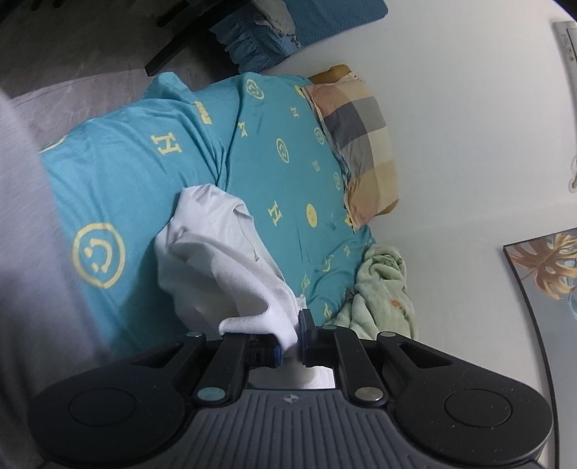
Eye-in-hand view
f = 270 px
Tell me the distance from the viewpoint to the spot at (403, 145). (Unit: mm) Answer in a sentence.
Along the camera's viewing axis, the spot at (403, 145) is 1289 millimeters out.
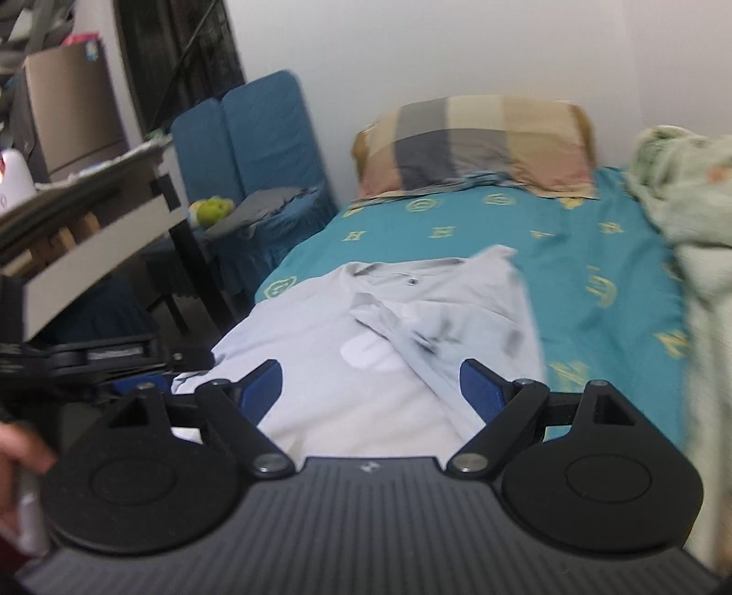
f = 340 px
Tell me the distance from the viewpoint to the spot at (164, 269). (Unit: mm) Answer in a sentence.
Along the camera's viewing axis, the spot at (164, 269) is 1139 millimeters out.
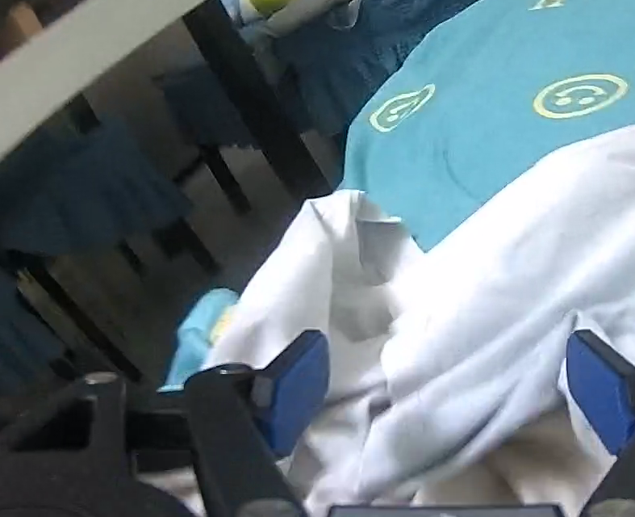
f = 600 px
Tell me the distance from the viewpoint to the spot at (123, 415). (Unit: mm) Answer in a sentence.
Along the camera's viewing axis, the spot at (123, 415) is 84 millimeters out.
